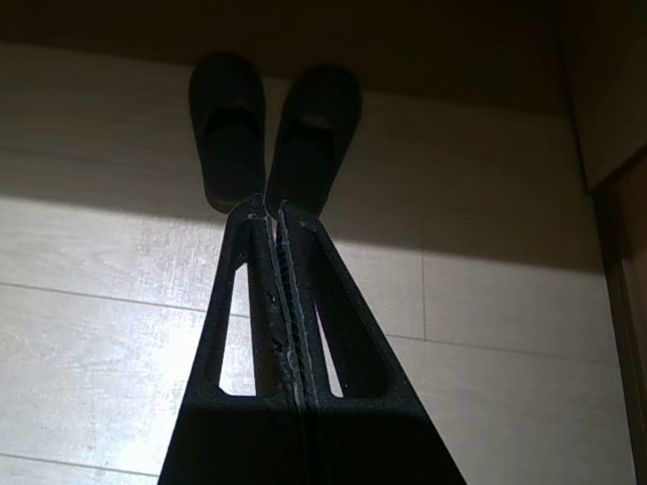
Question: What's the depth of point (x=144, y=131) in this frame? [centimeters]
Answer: 78.7 cm

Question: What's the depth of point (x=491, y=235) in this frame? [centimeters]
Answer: 82.6 cm

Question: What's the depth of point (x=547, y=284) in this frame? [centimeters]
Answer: 81.1 cm

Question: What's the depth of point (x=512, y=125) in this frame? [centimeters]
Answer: 91.8 cm

